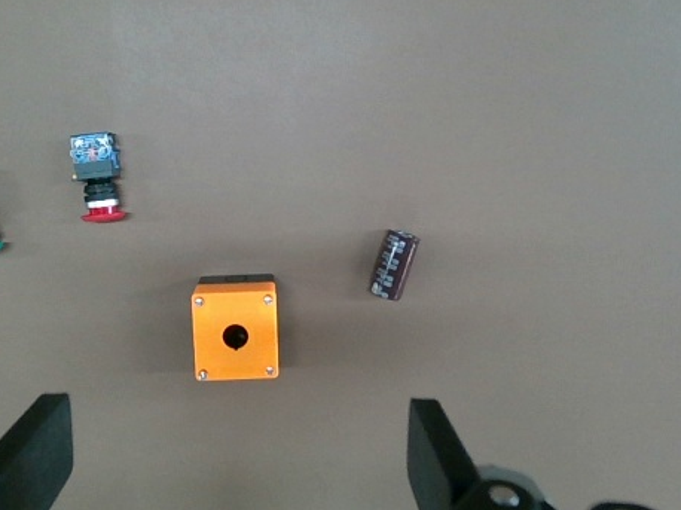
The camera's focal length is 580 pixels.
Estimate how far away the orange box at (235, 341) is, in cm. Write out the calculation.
True size ≈ 9.1 cm
Edges: (233, 275), (237, 379)
Size in pixels = √((237 − 233)² + (379 − 275)²) = 104 px
Depth = focal length × true size ÷ size in pixels = 580 × 9.1 ÷ 104 = 50.8 cm
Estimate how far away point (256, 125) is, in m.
0.532
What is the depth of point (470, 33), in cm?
52.6
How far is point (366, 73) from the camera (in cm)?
52.8
